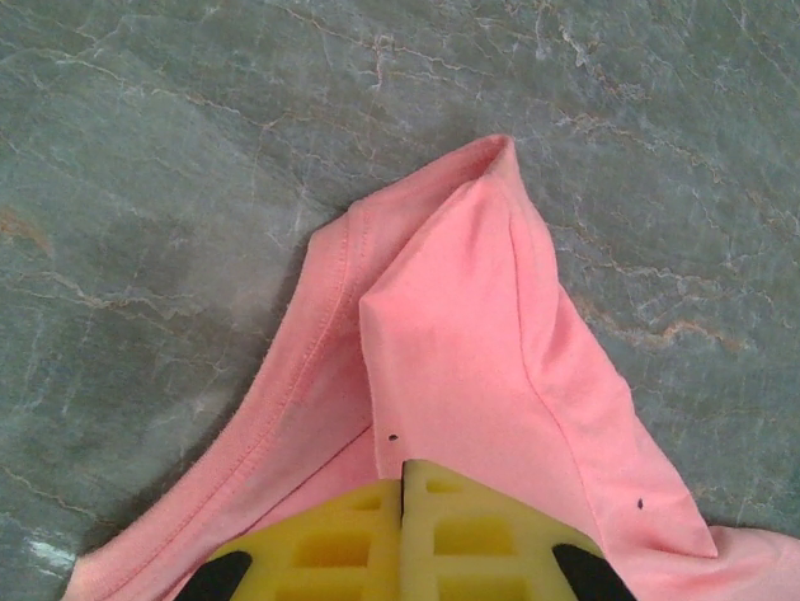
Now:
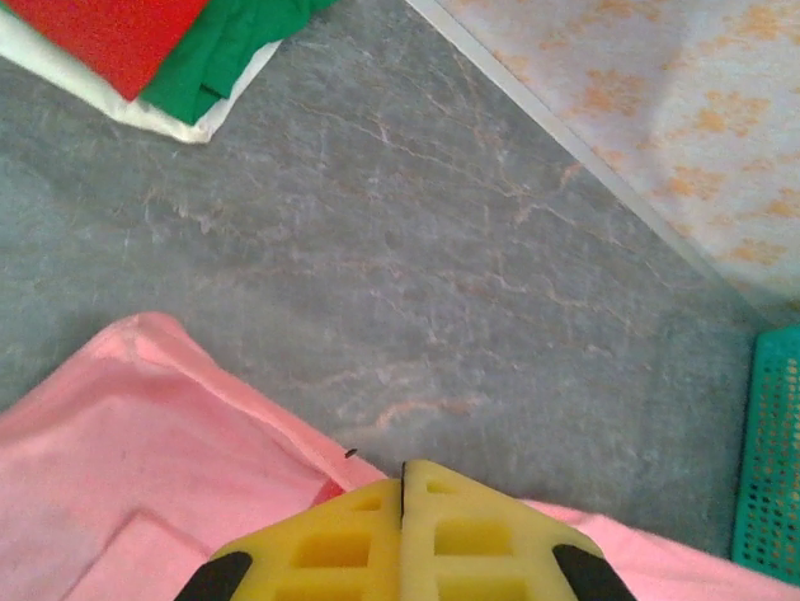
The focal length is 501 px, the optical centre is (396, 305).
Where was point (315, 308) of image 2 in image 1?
[646, 187]
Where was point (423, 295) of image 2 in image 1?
[731, 212]
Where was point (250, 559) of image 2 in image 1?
on the gripper
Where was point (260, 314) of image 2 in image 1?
[602, 174]
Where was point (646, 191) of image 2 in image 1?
out of view
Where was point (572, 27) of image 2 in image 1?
out of view
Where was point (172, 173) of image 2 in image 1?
out of view
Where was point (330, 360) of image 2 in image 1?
[645, 249]
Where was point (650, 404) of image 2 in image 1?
out of view
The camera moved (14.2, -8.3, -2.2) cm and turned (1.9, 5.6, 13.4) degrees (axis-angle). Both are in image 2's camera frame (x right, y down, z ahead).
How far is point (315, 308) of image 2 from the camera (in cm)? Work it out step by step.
Same point in image 1: (646, 187)
Lens distortion: small
With the camera's turn undone = (646, 187) rotated by (-1.9, -5.6, -13.4) degrees = (556, 162)
Disparity in x = 556 - 315 = 241 px
Pixels from centre = 556 - 396 = 160 px
Depth = (focal length * move right - pixels from centre * move ahead) / disparity = (501 * 14.2 - 160 * (-2.2)) / 241 = (7114.2 - (-352)) / 241 = 7466.2 / 241 = 31.0 cm
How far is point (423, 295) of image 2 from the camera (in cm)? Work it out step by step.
Same point in image 1: (731, 212)
Lens distortion: small
With the camera's turn undone = (731, 212) rotated by (-1.9, -5.6, -13.4) degrees = (636, 169)
Disparity in x = 636 - 423 = 213 px
Pixels from centre = 636 - 396 = 240 px
Depth = (focal length * move right - pixels from centre * move ahead) / disparity = (501 * 14.2 - 240 * (-2.2)) / 213 = (7114.2 - (-528)) / 213 = 7642.2 / 213 = 35.9 cm
